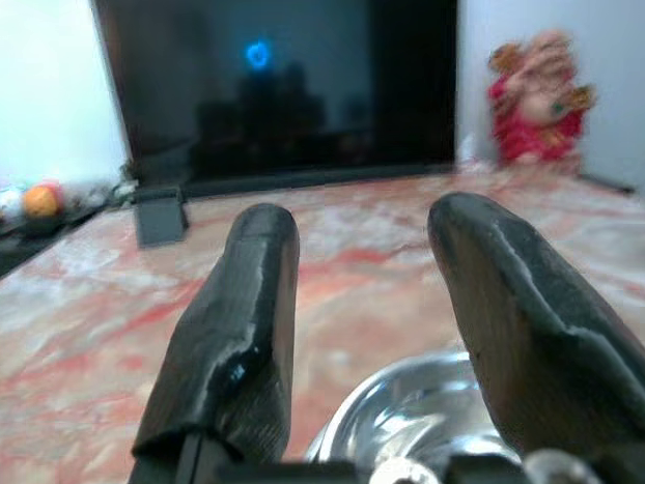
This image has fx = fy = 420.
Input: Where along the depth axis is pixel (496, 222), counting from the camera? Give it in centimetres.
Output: approximately 7.9 cm
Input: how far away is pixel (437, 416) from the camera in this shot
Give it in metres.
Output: approximately 0.208 m
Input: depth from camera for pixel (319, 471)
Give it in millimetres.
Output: approximately 53 mm
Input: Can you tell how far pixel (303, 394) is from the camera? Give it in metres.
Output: approximately 0.281 m
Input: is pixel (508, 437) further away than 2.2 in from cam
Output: yes
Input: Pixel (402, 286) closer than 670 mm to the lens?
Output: yes
